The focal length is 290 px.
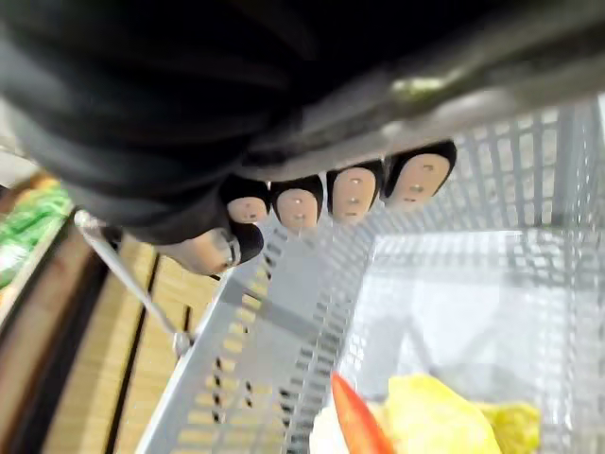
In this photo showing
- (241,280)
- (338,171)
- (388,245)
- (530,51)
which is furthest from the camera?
(388,245)

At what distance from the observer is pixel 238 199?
86 mm

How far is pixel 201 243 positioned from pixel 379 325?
27.7cm

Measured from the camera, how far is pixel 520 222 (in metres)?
0.26

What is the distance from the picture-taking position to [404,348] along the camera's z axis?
0.30 meters

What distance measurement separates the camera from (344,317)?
1.056ft

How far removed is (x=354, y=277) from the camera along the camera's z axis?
329 millimetres

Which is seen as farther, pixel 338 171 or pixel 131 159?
pixel 338 171

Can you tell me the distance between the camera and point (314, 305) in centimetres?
29.2

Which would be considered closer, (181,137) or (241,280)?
(181,137)

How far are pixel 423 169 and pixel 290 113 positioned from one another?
0.148ft

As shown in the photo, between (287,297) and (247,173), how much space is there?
7.63 inches

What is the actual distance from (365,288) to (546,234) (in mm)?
174

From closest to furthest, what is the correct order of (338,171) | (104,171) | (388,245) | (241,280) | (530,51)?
(530,51), (104,171), (338,171), (241,280), (388,245)

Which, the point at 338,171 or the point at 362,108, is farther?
the point at 338,171

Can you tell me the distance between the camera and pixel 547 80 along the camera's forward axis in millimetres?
41

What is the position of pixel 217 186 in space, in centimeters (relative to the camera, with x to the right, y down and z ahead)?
(-2.0, -1.3, 7.5)

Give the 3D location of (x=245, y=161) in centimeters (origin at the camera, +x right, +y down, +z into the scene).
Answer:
(-1.3, -1.9, 7.2)

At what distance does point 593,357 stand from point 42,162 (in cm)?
22.9

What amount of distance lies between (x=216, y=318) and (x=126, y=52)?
0.629 feet

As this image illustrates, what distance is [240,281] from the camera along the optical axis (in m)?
0.23

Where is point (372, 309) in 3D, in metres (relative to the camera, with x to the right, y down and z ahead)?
(0.087, 0.081, 0.320)

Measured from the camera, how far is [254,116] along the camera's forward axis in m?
0.06
